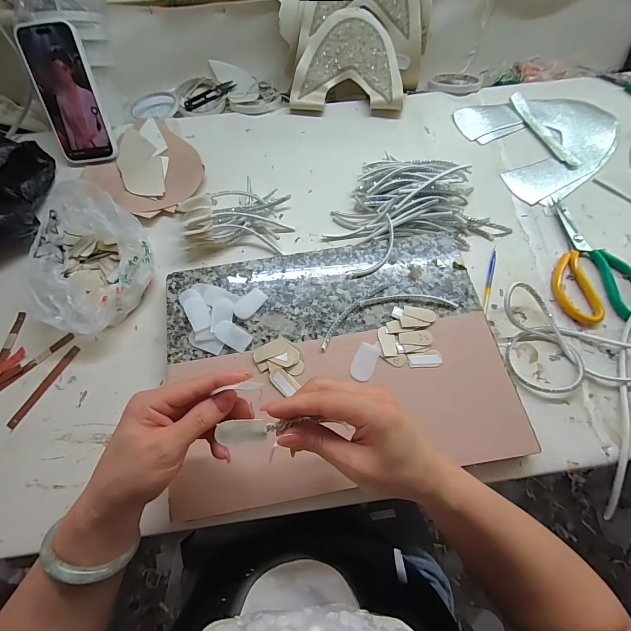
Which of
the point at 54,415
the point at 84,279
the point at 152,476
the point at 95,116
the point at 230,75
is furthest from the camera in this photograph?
the point at 230,75

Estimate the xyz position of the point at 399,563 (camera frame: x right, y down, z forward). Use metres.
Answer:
(0.093, 0.276, 0.360)

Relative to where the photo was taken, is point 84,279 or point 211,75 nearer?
point 84,279

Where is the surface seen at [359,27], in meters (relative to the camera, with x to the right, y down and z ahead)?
(0.070, -0.466, 0.528)

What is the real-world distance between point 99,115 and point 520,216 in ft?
2.097

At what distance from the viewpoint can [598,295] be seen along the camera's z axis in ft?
1.389

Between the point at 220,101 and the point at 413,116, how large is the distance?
1.127 feet

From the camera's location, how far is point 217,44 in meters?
0.566

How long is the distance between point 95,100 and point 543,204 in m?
0.677

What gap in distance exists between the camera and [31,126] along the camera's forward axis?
1.751ft

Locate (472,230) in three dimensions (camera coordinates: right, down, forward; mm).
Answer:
(221, -121, 467)

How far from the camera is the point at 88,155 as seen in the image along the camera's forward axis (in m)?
0.492

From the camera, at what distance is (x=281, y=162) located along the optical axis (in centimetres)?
51.5

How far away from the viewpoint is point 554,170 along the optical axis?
51.1cm

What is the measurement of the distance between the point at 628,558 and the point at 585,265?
1.035 metres

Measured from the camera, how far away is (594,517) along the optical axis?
3.178 feet

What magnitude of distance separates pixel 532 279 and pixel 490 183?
0.163 m

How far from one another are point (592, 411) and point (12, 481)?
0.645 m

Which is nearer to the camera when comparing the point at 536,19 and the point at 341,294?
the point at 341,294

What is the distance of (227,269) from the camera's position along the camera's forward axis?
16.12 inches

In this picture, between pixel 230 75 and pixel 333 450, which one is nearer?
pixel 333 450

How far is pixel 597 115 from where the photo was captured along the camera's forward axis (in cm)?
55.1

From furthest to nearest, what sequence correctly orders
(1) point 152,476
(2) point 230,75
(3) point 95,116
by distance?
(2) point 230,75
(3) point 95,116
(1) point 152,476
